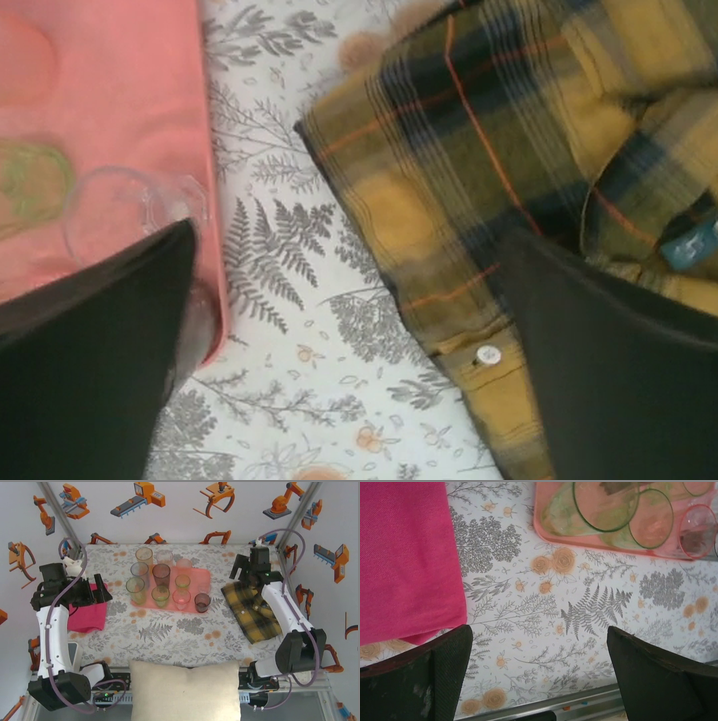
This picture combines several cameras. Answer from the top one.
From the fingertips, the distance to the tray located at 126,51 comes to 26.7 centimeters.
